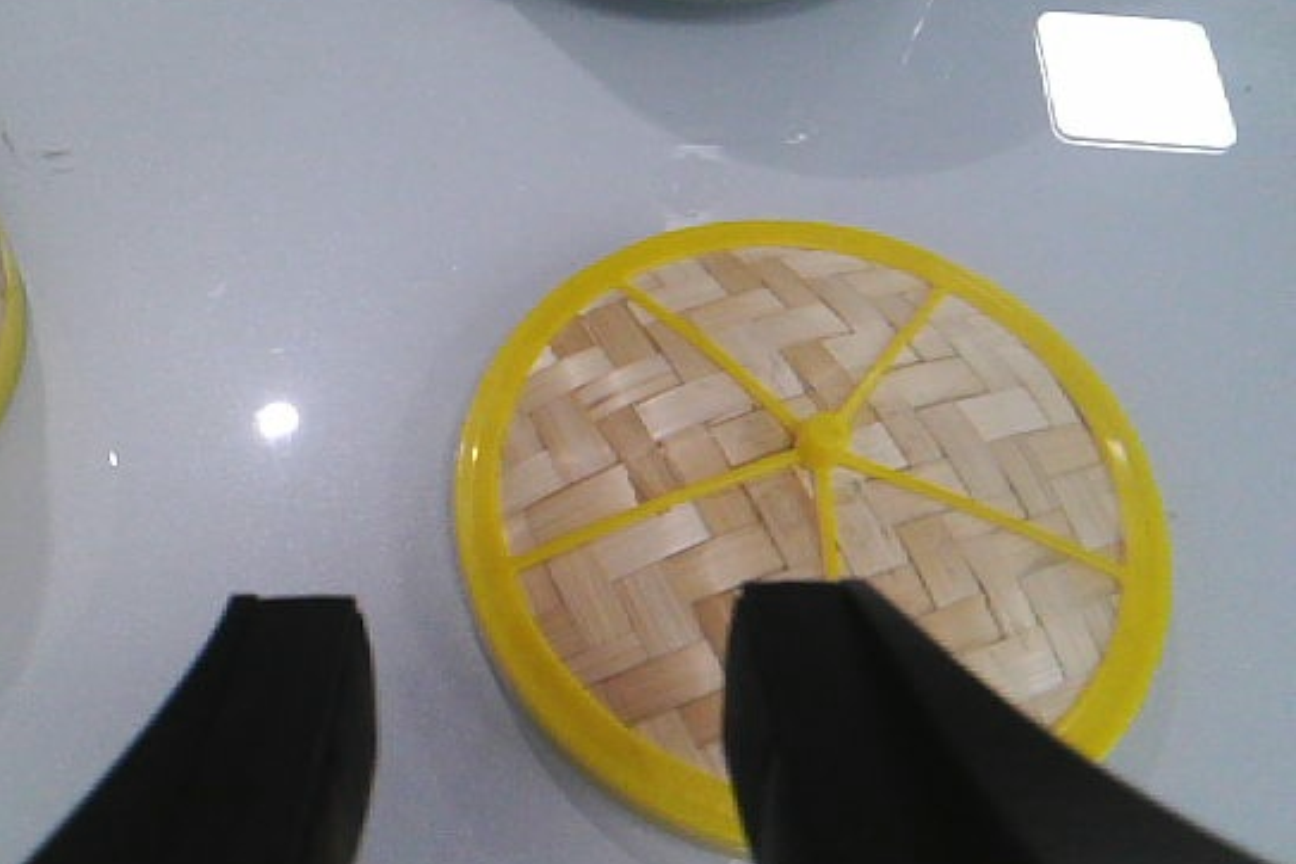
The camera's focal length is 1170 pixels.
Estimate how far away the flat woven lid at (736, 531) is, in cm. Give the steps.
Actual size ≈ 22.1 cm
Edge pixels: (470, 596), (1136, 436)
Size in the image = √((1136 - 470)² + (596 - 436)²) = 685 px
Depth = focal length · actual size / size in the image = 1170 · 22.1 / 685 = 37.7 cm
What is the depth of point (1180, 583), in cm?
37.7
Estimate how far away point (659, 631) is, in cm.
33.5
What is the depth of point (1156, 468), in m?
0.40
